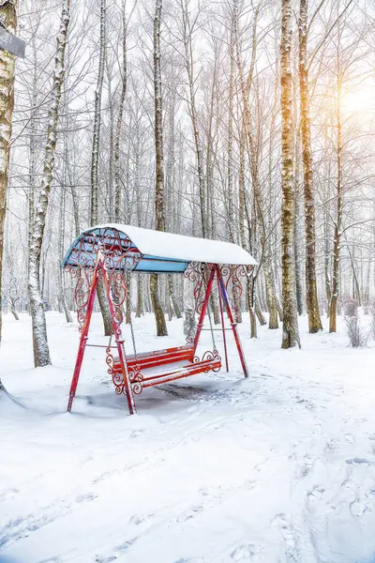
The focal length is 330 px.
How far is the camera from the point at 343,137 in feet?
36.3

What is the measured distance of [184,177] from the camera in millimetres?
28984

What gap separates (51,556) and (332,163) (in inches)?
730

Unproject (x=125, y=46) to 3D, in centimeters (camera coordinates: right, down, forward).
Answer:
(-241, -908, 1279)

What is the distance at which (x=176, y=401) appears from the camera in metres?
4.93

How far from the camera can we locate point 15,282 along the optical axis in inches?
886

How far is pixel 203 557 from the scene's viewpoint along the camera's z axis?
5.94 ft

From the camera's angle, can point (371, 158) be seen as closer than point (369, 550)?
No

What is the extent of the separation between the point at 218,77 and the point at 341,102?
6713 millimetres

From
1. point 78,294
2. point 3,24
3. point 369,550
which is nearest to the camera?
point 369,550

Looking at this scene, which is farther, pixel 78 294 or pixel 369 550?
pixel 78 294

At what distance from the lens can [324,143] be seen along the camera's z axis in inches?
632

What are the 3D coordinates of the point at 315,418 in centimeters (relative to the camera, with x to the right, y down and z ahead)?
(150, 161, 387)

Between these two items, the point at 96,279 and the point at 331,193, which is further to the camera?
the point at 331,193

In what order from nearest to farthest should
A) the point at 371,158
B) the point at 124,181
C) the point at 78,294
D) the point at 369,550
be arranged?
the point at 369,550, the point at 78,294, the point at 371,158, the point at 124,181

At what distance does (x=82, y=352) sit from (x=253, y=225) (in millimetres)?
7207

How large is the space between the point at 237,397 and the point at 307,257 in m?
7.20

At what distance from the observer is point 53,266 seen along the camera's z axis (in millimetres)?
44344

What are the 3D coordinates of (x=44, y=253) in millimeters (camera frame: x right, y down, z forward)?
(-9846, -1905, 22781)

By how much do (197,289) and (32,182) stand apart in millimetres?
10464

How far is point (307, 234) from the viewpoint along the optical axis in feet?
35.2

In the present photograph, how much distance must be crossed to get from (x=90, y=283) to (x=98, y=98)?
9424 mm

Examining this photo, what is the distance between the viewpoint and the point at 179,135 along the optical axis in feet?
76.2
